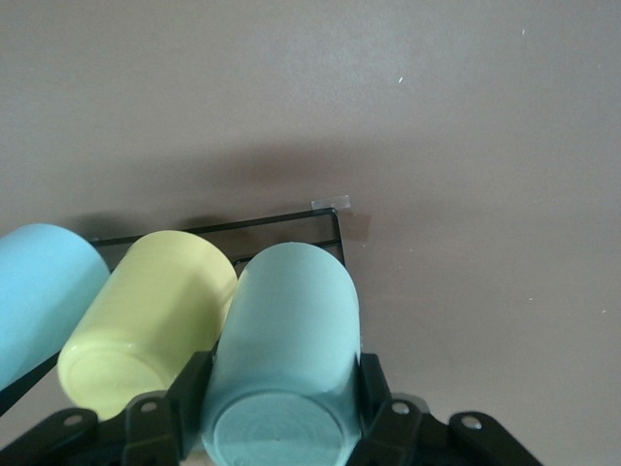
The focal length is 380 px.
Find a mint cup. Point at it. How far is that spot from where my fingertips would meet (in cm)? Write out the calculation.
Where the fingertips would meet: at (288, 371), depth ~ 16.4 cm
Mint cup: at (284, 364), depth ~ 12.0 cm
Forward = object depth - fingertip depth = 12.0 - 16.4 = -4.4 cm
Right of the fingertips ~ 0.2 cm
Down from the fingertips ~ -1.8 cm
Total distance = sqrt(forward**2 + right**2 + down**2) = sqrt((-4.4)**2 + 0.2**2 + (-1.8)**2) = 4.8 cm
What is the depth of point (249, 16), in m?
0.26
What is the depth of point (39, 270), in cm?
19.9
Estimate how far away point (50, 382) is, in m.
0.36
